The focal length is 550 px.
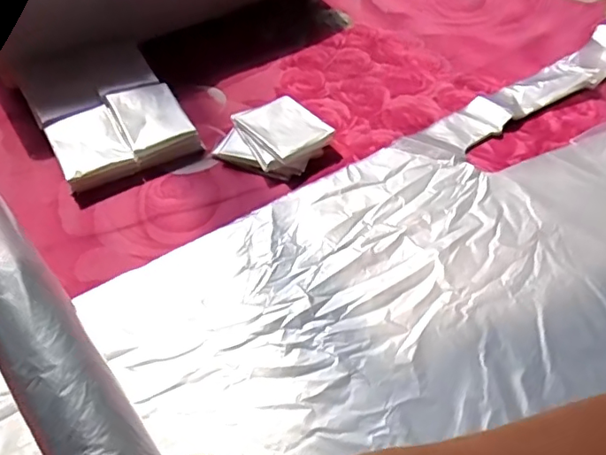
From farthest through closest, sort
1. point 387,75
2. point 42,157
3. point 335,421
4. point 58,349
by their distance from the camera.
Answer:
1. point 387,75
2. point 42,157
3. point 335,421
4. point 58,349

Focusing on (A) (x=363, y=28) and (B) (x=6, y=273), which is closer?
(B) (x=6, y=273)

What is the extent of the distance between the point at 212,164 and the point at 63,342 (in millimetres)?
291

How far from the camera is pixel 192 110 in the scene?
561 mm

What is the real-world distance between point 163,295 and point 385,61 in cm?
35.7

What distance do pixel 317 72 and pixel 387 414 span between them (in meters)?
0.374

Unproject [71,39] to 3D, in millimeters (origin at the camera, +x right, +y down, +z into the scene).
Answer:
(-236, -192, 558)

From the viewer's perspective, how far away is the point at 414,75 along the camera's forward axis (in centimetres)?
58.8

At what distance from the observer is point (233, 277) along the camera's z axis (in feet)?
1.441

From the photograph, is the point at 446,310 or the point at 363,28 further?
the point at 363,28

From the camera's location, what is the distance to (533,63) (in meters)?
0.591

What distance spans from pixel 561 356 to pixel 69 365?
32.5 cm

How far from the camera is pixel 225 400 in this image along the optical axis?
14.87 inches

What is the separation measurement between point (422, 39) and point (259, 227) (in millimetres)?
314

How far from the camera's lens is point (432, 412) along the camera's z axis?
36.9cm

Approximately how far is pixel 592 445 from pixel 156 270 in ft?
1.056

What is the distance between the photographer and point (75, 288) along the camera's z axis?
43.8cm

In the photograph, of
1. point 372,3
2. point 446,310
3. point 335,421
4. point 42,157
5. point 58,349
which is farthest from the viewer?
point 372,3

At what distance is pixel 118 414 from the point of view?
0.796ft

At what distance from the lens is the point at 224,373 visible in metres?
0.389

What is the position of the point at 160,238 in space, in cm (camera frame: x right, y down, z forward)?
(-12.2, 0.9, 47.0)

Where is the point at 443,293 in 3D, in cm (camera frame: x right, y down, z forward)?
(10.9, 5.1, 42.5)
